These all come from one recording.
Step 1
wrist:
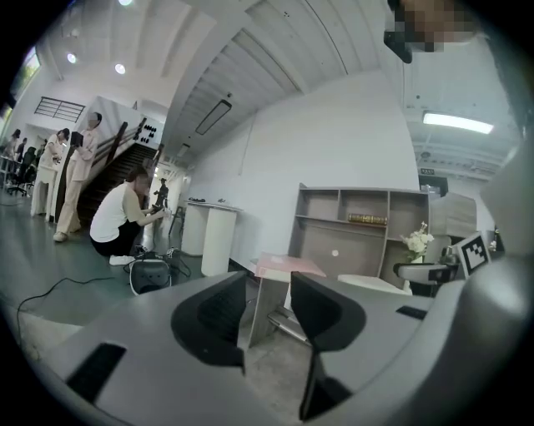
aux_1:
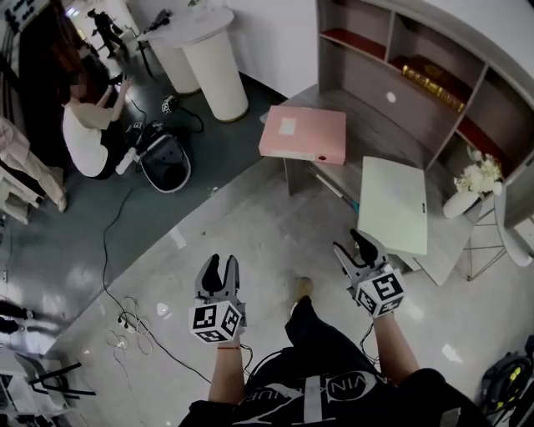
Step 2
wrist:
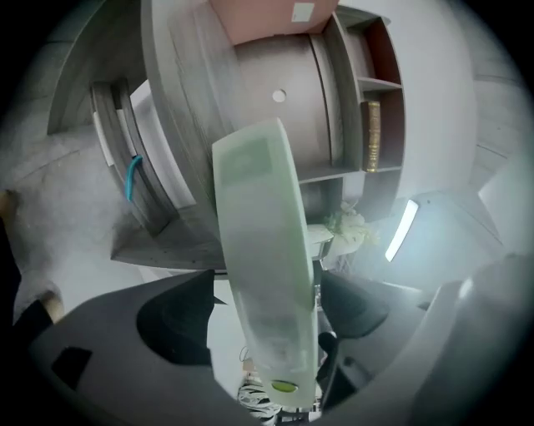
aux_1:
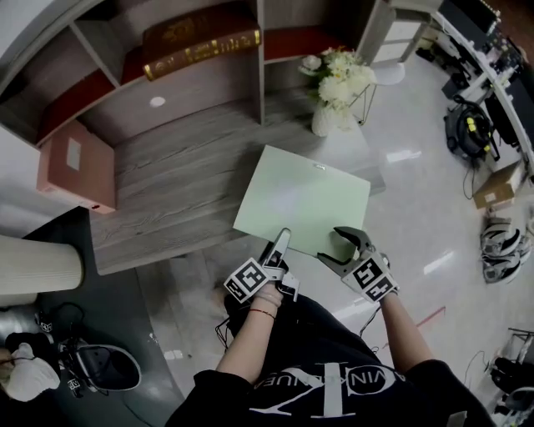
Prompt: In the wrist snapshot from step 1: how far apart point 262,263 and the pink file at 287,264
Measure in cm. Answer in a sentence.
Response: The straight-line distance between point 262,263 and the pink file at 287,264 is 12.8 cm.

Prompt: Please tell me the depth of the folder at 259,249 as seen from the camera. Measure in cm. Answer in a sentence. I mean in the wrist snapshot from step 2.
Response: The folder at 259,249 lies at roughly 6.7 cm from the camera.

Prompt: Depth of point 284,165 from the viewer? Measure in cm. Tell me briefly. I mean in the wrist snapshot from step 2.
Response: The distance between the lens and point 284,165 is 6.5 cm.

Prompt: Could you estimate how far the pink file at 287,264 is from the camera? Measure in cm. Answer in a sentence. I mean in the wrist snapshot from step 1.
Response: By my estimate, the pink file at 287,264 is 58.7 cm from the camera.

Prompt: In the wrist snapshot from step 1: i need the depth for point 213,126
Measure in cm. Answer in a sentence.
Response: From where the picture was taken, point 213,126 is about 236.4 cm away.

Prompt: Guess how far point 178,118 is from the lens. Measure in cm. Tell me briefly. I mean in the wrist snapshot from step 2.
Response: Looking through the camera, point 178,118 is about 5.9 cm away.

